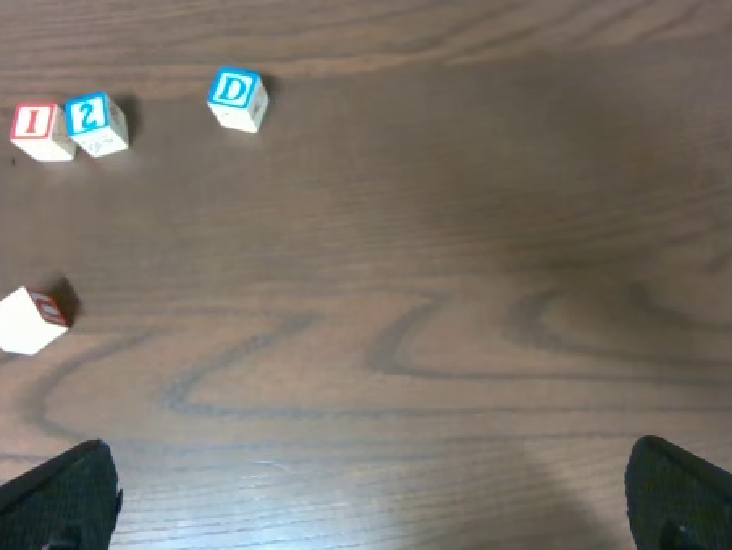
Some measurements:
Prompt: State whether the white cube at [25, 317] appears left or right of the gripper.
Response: left

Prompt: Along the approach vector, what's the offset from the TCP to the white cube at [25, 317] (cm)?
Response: 22.5

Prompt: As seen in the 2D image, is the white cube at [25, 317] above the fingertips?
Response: yes

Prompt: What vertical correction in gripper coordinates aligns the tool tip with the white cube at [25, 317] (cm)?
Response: down: 8.6

